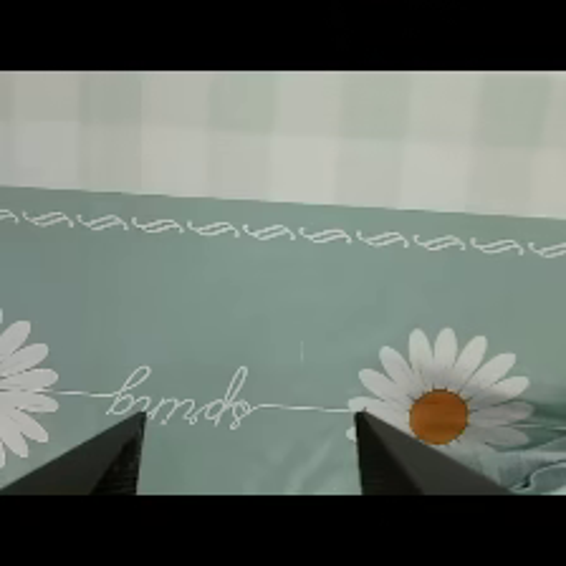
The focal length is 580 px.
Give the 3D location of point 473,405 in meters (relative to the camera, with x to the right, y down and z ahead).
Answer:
(0.150, 0.059, 0.380)

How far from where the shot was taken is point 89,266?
37.6 cm

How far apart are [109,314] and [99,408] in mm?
67

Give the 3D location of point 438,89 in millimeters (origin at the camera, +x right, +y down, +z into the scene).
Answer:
(113, -132, 340)

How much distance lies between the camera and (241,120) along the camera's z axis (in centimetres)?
35.0

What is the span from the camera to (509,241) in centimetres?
35.6

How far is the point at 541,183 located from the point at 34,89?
311 millimetres

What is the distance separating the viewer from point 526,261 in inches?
14.11

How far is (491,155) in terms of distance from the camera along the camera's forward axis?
346 mm

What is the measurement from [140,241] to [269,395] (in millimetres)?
132

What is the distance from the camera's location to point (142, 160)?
0.36 meters

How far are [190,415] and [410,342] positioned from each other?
0.506 ft

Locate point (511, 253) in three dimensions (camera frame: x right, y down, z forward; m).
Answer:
(0.164, -0.038, 0.358)

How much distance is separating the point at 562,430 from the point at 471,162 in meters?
0.18

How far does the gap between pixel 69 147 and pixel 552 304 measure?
31.6 cm

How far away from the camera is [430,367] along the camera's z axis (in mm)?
377

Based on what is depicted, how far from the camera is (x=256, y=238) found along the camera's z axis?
0.37m

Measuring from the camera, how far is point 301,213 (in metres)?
0.36
